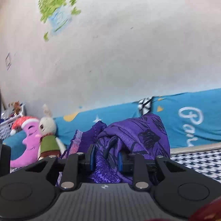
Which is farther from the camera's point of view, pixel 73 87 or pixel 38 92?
pixel 38 92

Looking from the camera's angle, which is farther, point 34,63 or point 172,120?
point 34,63

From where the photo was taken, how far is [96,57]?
0.54m

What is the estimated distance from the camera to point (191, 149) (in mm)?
326

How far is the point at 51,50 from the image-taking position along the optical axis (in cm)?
63.2

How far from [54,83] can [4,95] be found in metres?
1.04

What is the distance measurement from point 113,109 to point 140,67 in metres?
0.20

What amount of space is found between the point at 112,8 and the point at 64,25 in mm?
282

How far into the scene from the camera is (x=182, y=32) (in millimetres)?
350

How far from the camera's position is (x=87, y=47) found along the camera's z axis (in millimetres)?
536

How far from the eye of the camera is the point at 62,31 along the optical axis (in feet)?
1.83

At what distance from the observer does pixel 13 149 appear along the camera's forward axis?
54.5 centimetres

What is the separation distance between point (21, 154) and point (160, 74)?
829 millimetres

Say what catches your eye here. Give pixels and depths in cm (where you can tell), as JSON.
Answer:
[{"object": "pink moon pillow", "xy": [26, 144], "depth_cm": 57.3}, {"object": "purple garment", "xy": [135, 134]}, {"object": "white basket", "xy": [7, 125], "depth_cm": 62.6}, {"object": "blurred green sticker", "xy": [57, 15], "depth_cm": 53.6}]

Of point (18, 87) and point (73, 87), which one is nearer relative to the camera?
point (73, 87)

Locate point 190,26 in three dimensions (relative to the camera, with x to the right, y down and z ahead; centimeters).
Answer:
(30.1, -31.9, 32.5)

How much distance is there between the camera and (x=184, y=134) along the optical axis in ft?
1.16

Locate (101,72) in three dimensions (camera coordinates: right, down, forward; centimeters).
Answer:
(-3.9, -17.0, 55.2)
